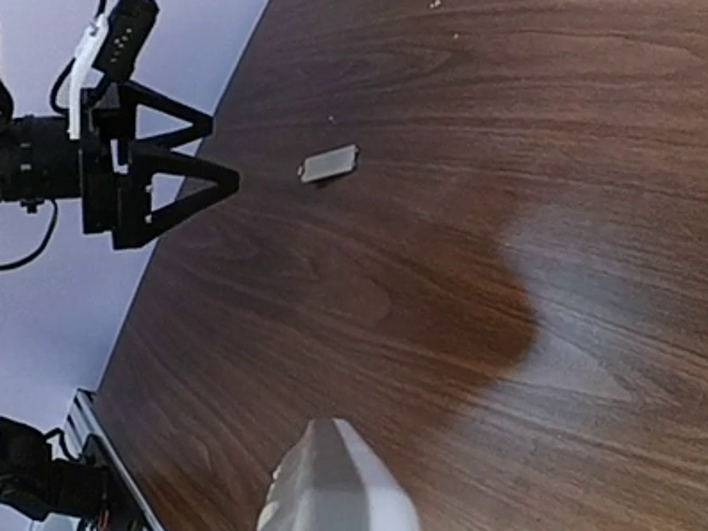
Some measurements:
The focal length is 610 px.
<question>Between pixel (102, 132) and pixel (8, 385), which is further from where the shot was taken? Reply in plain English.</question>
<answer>The farther one is pixel (8, 385).</answer>
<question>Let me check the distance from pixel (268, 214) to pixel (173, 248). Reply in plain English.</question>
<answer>It comes to 19.0 cm.</answer>
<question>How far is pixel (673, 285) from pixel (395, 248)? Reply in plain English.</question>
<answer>The distance is about 20.0 cm.</answer>
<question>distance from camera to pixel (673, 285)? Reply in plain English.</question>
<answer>Close to 26.7 cm.</answer>
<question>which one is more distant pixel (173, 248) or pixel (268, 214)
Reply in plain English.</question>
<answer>Looks like pixel (173, 248).</answer>
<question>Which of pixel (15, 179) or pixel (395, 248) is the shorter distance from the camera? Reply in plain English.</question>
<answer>Pixel (15, 179) is nearer the lens.</answer>
